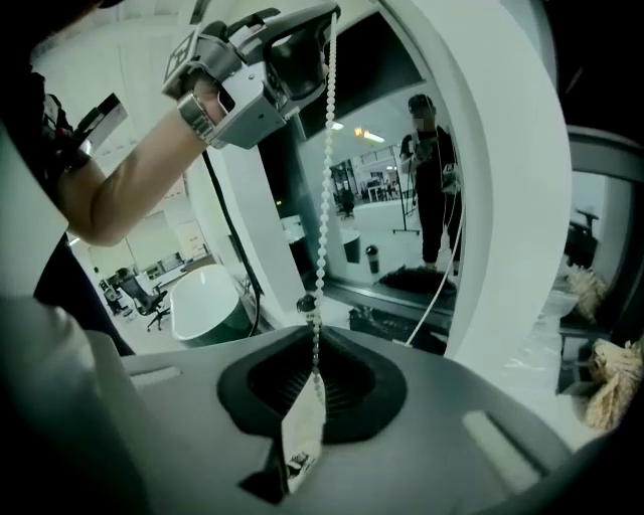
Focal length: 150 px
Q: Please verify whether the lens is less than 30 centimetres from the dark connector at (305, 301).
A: no
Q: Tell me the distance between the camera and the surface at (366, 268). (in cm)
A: Around 102.0 centimetres.
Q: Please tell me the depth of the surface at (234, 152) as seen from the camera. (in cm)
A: Looks like 55.5 centimetres.
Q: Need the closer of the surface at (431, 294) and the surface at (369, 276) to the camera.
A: The surface at (431, 294) is nearer the lens.
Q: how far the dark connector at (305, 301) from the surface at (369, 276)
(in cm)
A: They're about 50.8 centimetres apart.
